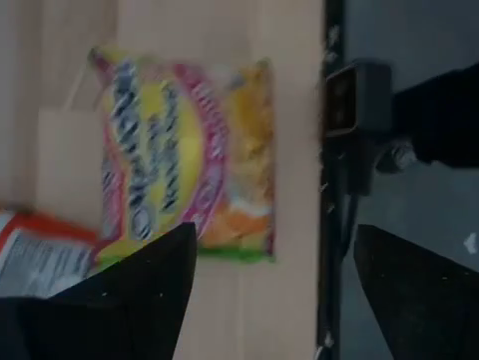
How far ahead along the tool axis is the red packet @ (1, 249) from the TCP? approximately 5.1 cm
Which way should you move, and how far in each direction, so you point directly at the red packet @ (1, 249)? left 14.2 cm, down 3.6 cm
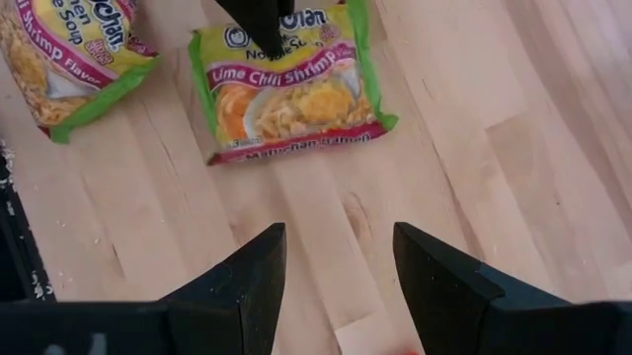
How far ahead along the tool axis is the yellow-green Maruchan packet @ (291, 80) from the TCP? approximately 15.2 cm
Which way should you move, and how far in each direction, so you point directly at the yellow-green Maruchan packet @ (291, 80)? left 2.7 cm, up 4.2 cm
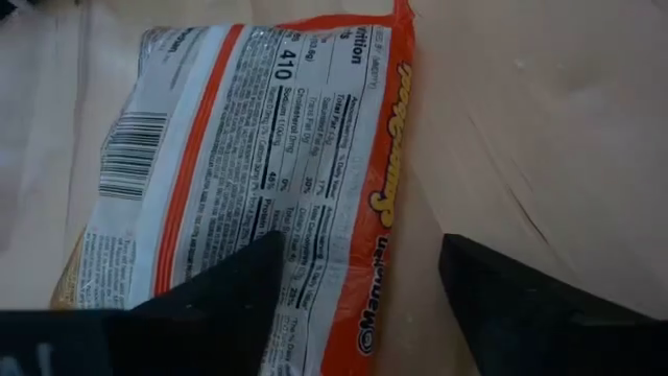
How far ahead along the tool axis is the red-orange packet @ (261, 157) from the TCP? approximately 0.7 cm
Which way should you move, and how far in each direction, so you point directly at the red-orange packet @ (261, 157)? left 3.4 cm, up 2.9 cm
